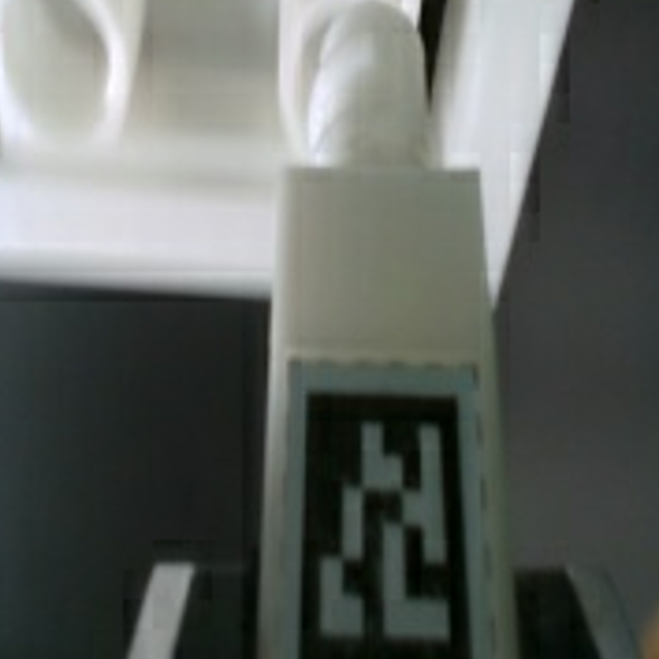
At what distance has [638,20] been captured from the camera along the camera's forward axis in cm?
17.5

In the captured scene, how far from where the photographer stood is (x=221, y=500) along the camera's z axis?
26.7 cm

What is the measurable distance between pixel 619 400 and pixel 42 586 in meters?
0.269

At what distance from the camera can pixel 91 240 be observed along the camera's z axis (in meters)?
0.163

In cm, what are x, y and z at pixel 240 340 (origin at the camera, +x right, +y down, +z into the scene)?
(-3.4, 0.2, 22.4)

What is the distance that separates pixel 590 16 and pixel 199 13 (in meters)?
0.115

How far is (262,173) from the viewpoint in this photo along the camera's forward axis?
0.543 feet

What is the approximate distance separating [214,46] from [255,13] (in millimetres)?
14

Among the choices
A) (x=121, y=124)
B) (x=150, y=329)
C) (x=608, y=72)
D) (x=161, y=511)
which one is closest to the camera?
(x=121, y=124)

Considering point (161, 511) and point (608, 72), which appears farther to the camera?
point (161, 511)

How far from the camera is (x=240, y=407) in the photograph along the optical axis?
0.788 ft

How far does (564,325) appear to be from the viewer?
0.751ft

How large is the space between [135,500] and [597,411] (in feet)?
0.663

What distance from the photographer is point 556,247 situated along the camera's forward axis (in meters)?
0.211

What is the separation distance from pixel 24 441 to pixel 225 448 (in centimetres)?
8.0

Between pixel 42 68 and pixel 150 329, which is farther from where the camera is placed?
pixel 150 329

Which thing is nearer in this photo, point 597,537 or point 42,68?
point 42,68

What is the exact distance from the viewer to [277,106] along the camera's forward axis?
174 millimetres

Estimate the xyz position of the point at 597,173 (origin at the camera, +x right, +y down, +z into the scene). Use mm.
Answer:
(91, -30, 198)

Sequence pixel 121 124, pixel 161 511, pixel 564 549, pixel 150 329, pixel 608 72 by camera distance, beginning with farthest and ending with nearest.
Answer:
pixel 564 549, pixel 161 511, pixel 150 329, pixel 608 72, pixel 121 124

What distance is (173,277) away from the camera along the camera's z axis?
0.171 meters

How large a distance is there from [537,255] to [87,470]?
0.619 ft

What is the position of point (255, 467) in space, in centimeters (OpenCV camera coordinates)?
(-3.2, 3.4, 25.7)
